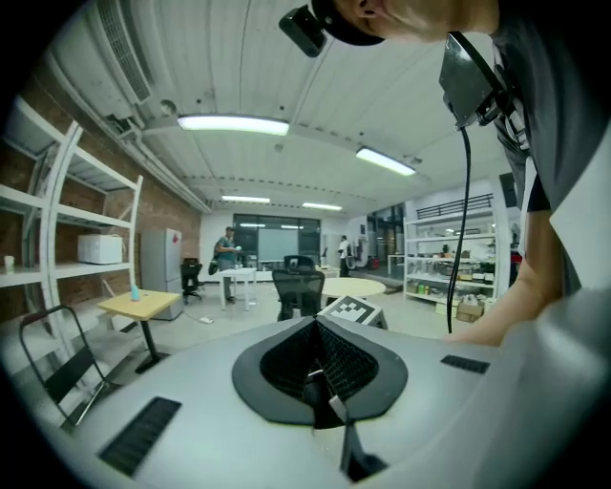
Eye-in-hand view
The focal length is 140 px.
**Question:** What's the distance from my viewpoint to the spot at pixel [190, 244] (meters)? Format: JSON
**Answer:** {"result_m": 3.62}

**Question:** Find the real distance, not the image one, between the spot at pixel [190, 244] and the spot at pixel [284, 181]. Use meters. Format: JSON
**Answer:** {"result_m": 3.38}

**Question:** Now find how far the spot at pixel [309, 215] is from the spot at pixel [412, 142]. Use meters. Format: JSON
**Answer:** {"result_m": 4.06}

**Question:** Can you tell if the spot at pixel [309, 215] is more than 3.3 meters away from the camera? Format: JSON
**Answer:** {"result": true}

